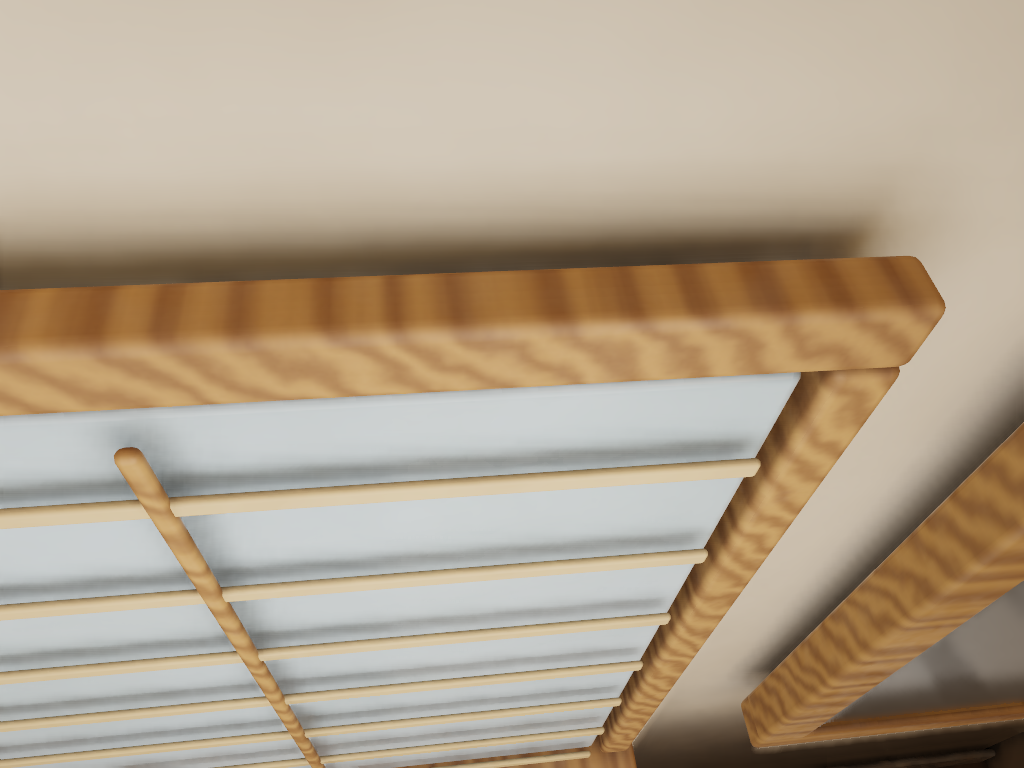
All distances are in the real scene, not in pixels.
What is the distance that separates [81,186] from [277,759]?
0.96m

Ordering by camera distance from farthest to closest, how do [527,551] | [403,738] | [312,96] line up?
[403,738] → [527,551] → [312,96]

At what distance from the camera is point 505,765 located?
1235 millimetres

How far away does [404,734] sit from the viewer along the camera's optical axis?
1110 millimetres

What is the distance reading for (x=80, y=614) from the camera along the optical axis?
26.70 inches

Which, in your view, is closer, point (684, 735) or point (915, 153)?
point (915, 153)

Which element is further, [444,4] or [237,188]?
[237,188]

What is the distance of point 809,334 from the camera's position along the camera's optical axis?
0.46 meters

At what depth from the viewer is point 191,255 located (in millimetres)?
479

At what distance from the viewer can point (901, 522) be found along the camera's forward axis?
0.92 meters

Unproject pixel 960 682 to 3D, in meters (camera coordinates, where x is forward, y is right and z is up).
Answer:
(1.124, 0.633, -0.421)

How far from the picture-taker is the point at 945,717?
50.50 inches

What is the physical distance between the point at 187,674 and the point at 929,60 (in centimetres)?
83.3

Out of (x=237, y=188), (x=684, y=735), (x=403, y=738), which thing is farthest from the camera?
(x=684, y=735)

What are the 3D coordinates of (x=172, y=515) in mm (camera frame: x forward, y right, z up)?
(516, -220, -85)

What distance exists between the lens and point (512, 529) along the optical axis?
2.103 ft

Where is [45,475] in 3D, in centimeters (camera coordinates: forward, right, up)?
(50.7, -29.7, -5.8)

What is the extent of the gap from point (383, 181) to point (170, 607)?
17.58 inches

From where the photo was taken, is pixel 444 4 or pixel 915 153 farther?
pixel 915 153

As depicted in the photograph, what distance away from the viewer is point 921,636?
0.89m

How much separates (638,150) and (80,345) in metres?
0.32

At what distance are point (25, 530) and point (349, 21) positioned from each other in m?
0.42

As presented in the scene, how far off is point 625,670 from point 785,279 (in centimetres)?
58.8
